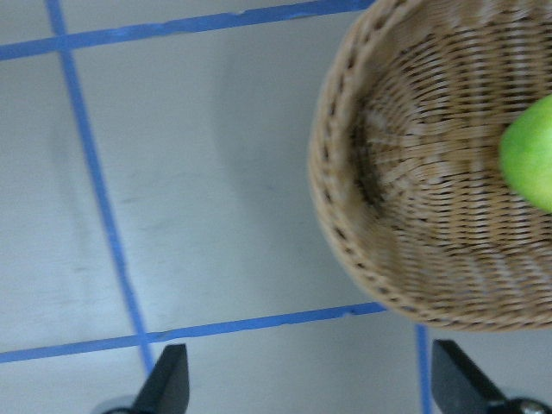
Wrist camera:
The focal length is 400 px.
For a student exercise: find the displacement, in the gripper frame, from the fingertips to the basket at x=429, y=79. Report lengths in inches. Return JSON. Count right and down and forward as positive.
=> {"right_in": 3.8, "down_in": -5.3, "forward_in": 5.6}
